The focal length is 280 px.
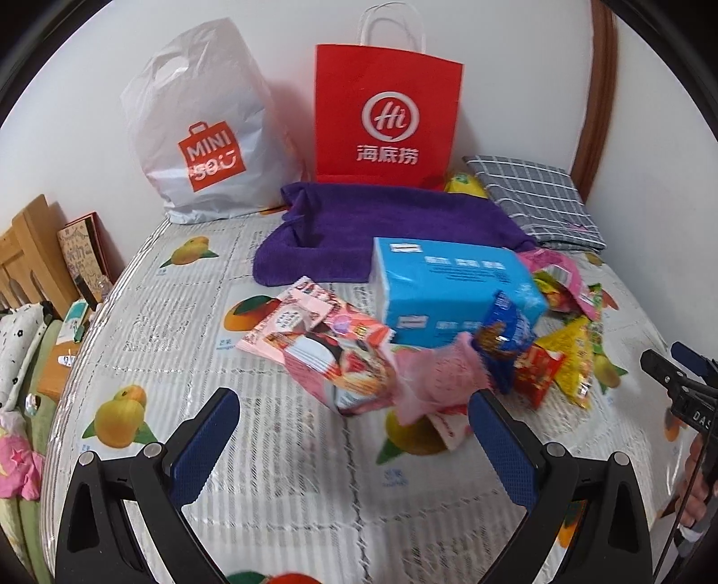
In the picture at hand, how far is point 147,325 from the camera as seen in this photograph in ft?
0.751

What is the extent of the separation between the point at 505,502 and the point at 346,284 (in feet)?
0.807

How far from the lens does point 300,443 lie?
0.167 metres

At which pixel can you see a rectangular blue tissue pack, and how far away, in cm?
(449, 287), 20.2 cm

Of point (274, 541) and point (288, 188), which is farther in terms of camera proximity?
point (288, 188)

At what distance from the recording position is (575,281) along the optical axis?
0.211 m

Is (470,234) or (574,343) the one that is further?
(470,234)

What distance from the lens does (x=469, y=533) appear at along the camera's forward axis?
0.402 feet

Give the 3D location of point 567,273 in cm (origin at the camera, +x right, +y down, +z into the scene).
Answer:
(21.0, -3.8, 21.1)

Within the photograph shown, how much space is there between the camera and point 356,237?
350 mm

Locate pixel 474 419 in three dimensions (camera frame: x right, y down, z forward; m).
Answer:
(0.050, 0.044, 0.101)

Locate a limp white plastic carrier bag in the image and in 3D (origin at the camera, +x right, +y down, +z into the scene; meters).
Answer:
(202, 126), at (-0.205, -0.252, 0.269)

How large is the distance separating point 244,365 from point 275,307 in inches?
2.65

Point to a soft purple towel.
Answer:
(382, 224)

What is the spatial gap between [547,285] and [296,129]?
18.67 inches

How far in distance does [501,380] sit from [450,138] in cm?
38.5

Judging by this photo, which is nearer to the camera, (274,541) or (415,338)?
(274,541)

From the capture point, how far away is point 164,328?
0.748ft

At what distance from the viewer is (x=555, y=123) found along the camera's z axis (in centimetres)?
41.9

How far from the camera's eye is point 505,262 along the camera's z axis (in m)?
0.232
